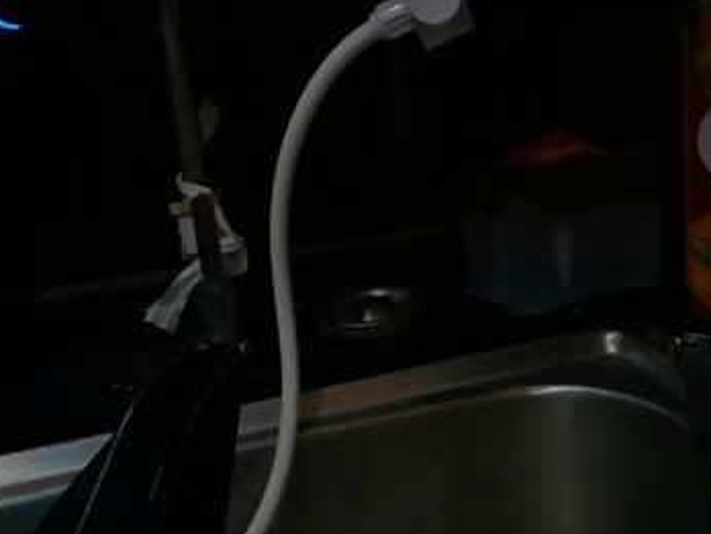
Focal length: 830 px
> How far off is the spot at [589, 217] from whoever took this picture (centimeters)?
54.1
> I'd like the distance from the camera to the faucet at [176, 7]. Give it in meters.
0.474
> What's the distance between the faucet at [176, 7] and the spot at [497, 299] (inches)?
11.0
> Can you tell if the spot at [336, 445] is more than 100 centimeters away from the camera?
No.
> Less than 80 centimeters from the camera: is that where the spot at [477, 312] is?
Yes.
